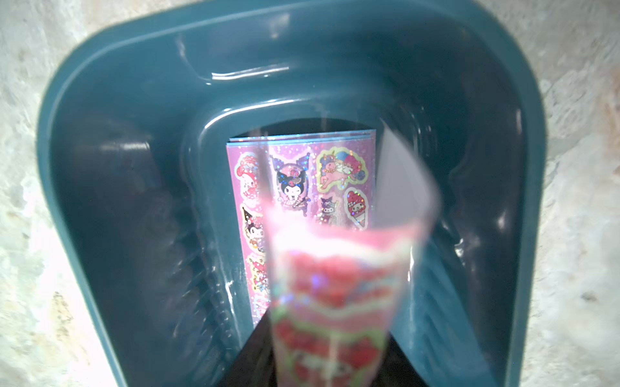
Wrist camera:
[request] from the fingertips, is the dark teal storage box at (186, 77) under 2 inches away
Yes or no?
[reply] No.
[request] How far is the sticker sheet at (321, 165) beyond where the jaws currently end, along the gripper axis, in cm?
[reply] 4.9 centimeters in the pointing direction.
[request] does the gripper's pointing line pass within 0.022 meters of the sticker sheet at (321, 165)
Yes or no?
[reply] No.
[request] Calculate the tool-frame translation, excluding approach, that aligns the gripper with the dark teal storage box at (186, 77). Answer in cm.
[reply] Move 5.5 centimeters left and 8.7 centimeters up.
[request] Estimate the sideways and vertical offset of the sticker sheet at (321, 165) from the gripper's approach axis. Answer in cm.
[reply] Shift 0.2 centimeters right and 4.6 centimeters up.
